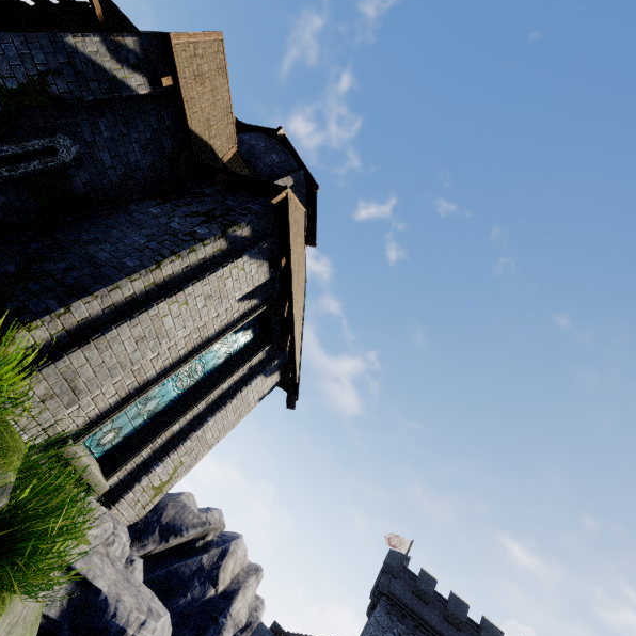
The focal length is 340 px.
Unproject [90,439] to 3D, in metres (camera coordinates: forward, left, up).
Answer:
(6.37, 4.29, -2.25)

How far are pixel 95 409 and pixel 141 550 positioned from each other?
13.6 ft

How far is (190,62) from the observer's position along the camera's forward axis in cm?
771

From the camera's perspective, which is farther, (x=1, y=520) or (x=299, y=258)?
(x=299, y=258)

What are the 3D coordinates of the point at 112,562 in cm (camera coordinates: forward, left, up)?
(579, 347, -410)

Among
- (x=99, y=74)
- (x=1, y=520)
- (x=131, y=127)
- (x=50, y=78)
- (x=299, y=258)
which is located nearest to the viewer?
(x=1, y=520)

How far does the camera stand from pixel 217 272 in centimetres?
674

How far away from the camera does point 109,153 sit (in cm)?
715

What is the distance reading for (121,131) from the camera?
716 centimetres

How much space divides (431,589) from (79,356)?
33.4m

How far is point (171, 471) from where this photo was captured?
26.6 feet

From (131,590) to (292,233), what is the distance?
7462 mm

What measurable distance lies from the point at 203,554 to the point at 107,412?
5.50 metres

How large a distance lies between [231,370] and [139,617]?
191 inches

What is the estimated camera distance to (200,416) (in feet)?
28.0

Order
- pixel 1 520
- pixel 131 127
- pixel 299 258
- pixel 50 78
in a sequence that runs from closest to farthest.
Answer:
pixel 1 520 → pixel 50 78 → pixel 131 127 → pixel 299 258

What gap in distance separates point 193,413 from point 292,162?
1029cm

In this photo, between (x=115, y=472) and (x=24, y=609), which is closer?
(x=24, y=609)

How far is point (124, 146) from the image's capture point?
24.0 feet

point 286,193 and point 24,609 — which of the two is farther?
point 286,193

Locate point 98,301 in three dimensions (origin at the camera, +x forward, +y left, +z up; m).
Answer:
(5.23, 3.43, 0.27)

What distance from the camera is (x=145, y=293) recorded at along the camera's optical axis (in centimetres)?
585

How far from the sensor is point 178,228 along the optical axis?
6752 mm
